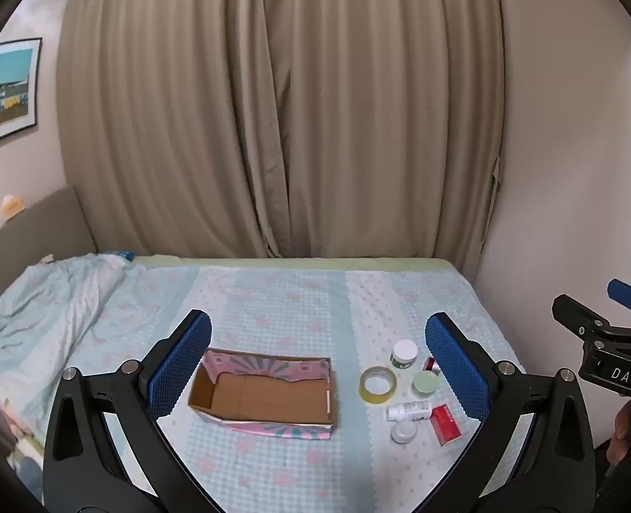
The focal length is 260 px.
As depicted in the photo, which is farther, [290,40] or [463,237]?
[463,237]

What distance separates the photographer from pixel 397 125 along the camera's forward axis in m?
0.790

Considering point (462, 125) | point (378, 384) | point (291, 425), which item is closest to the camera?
point (291, 425)

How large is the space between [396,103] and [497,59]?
1.628 feet

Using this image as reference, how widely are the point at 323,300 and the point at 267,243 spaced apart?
389 mm

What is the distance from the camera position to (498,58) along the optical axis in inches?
21.38

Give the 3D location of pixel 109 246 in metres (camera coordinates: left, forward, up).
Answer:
(1.149, 1.076, 0.032)

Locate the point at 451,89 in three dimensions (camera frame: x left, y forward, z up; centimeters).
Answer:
(-52.3, 72.1, 63.4)

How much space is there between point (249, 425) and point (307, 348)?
29.5 centimetres

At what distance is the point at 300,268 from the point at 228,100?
71.5 centimetres

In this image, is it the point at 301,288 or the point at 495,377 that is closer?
the point at 495,377

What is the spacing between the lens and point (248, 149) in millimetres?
858

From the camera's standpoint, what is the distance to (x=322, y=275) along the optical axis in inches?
39.06

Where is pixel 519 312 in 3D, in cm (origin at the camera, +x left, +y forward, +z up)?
(-74.1, 69.2, -21.8)

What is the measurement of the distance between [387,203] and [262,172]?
503mm

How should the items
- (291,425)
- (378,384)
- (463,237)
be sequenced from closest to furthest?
(291,425) < (378,384) < (463,237)

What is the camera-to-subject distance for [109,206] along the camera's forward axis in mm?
956

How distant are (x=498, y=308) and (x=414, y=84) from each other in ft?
3.053

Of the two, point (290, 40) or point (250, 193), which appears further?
point (250, 193)

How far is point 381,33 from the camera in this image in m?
0.608

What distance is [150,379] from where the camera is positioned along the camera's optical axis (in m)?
0.064

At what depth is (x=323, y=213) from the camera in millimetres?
1007

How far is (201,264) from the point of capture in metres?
1.037
